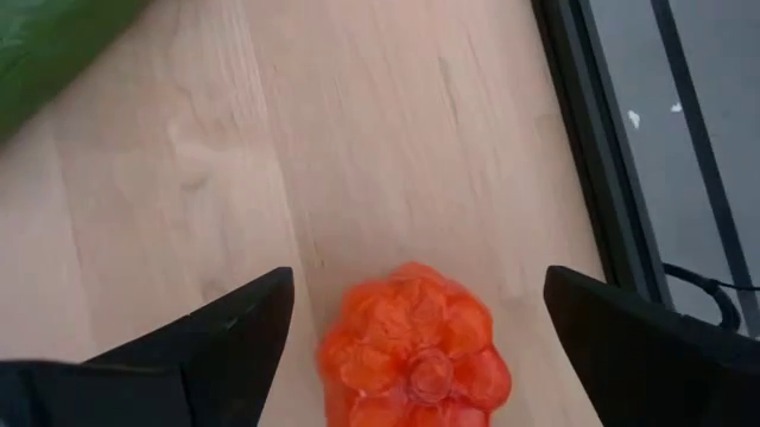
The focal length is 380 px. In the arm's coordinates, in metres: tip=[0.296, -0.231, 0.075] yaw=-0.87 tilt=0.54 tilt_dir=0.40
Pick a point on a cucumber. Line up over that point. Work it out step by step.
Cucumber: pixel (56, 31)
Where the gripper would land: (388, 277)
Error right in the image: about -0.132 m
Error up in the image: about 0.096 m
Image right, in the arm's axes = (cos(yaw), sin(yaw)) = (cos(-0.87), sin(-0.87)) = (0.645, -0.764)
Image up, in the arm's axes = (-sin(yaw), cos(yaw)) = (0.764, 0.645)
Move = error right * image right + error up * image up = -0.132 * (0.645, -0.764) + 0.096 * (0.764, 0.645) = (-0.012, 0.163) m
New position = tip + move = (0.296, -0.231) + (-0.012, 0.163) = (0.284, -0.068) m
Length of the move = sqrt((-0.012)^2 + 0.163^2) = 0.163 m
Already lined up (within 0.02 m)? 0.163 >= 0.02, so no
